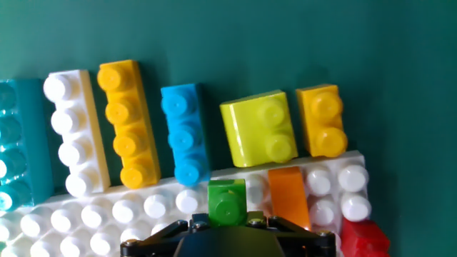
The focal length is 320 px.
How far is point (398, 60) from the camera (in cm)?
32.1
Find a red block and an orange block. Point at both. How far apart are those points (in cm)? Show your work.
Red block: pixel (365, 243), depth ≈ 30.2 cm
Orange block: pixel (289, 203), depth ≈ 30.7 cm
Offset in the image plane ≈ 7.9 cm
Depth offset = 30.7 - 30.2 = 0.5 cm
Total distance = √(offset in the image plane² + depth offset²) = √(7.9² + 0.5²) = 7.9 cm
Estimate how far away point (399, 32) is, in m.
0.32
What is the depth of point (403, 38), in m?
0.32
